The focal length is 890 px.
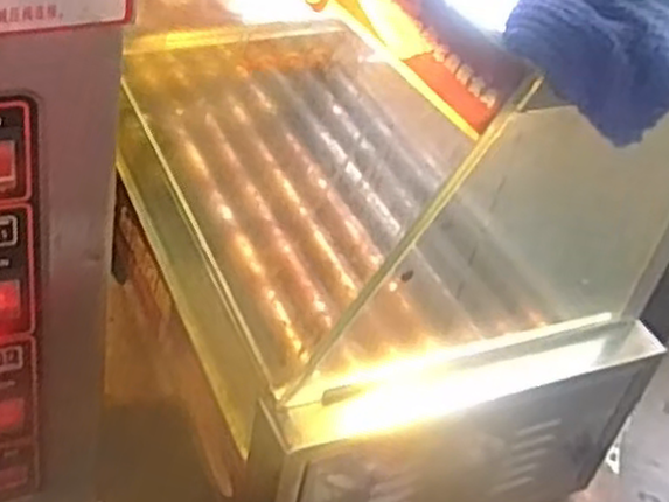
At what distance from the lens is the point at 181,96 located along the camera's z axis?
38.00 inches

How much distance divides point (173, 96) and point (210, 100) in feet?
0.144

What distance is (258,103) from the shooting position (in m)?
0.985

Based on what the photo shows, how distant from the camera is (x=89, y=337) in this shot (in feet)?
1.921

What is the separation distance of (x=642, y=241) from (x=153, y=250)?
435 millimetres

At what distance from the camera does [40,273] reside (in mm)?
517

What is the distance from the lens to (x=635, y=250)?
716mm

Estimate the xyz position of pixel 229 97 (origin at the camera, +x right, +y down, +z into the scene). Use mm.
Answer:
(-118, -172, 985)

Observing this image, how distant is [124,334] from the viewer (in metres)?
0.947

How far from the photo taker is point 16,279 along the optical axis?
506 millimetres

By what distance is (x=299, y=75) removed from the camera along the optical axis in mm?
1011

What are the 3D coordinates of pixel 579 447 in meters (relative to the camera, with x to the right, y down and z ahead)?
(0.208, 0.168, 0.836)

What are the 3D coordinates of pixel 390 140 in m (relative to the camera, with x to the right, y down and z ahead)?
(0.058, -0.120, 0.975)

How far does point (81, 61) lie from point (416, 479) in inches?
18.52

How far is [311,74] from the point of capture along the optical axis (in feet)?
3.321

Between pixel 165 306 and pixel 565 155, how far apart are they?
0.419 metres
